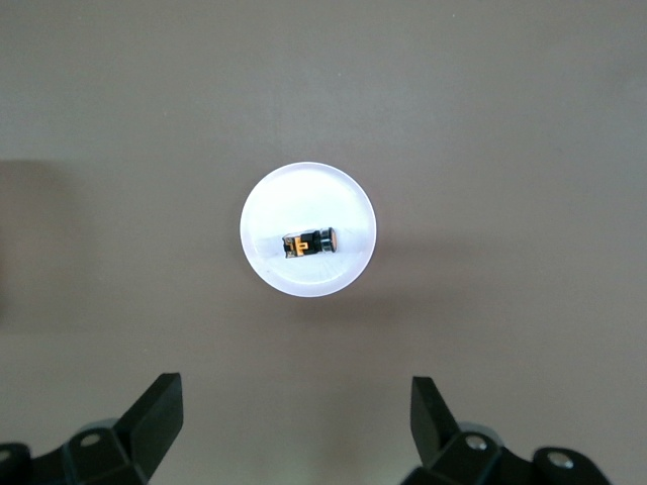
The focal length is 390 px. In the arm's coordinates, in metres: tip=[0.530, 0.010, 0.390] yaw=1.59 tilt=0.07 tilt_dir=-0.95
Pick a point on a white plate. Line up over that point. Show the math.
White plate: pixel (349, 267)
Going straight down, the gripper lands at: (329, 248)
Error right in the image ≈ 0.026 m
Error up in the image ≈ -0.032 m
Image right, in the arm's axes = (cos(yaw), sin(yaw)) = (cos(1.59), sin(1.59)) = (-0.019, 1.000)
Image up, in the arm's axes = (-sin(yaw), cos(yaw)) = (-1.000, -0.019)
Move = error right · image right + error up · image up = 0.026 · (-0.019, 1.000) + (-0.032) · (-1.000, -0.019) = (0.032, 0.027) m
Goal = tip + move = (0.530, 0.010) + (0.032, 0.027) = (0.562, 0.037) m
Length of the move = √(0.032² + 0.027²) = 0.042 m
Lined up to begin with (within 0.02 m)? 0.042 ≥ 0.02, so no
